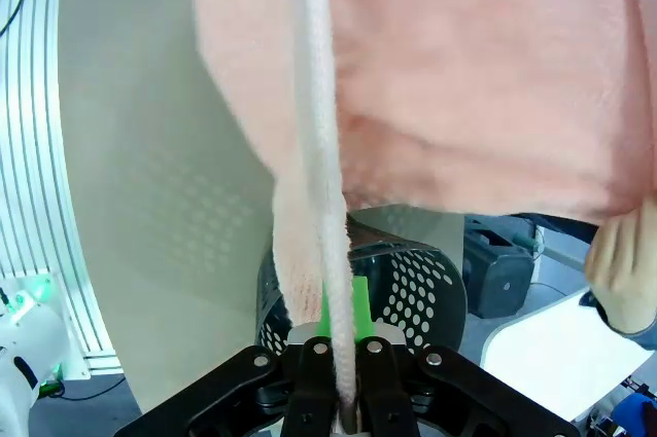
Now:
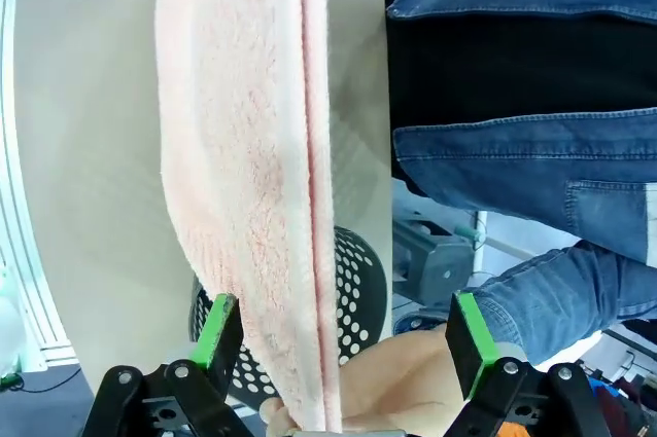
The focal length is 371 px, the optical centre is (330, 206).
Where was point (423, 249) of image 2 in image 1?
[484, 260]
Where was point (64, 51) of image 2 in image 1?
[113, 47]
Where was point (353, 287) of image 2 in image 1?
[426, 304]
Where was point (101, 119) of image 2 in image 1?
[155, 120]
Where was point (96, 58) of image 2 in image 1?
[148, 54]
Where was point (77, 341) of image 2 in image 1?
[124, 354]
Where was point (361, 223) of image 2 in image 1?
[433, 234]
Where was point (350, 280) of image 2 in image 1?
[427, 296]
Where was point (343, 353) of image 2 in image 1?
hidden
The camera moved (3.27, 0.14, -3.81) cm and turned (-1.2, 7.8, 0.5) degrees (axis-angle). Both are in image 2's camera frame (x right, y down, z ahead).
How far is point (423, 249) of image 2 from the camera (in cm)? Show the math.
Match in image 1: (484, 260)
Lens distortion: too large to triangulate
Estimated depth ≈ 140.3 cm
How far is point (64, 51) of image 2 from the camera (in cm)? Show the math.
Match in image 1: (113, 47)
Lens distortion: too large to triangulate
Estimated depth ≈ 38.9 cm
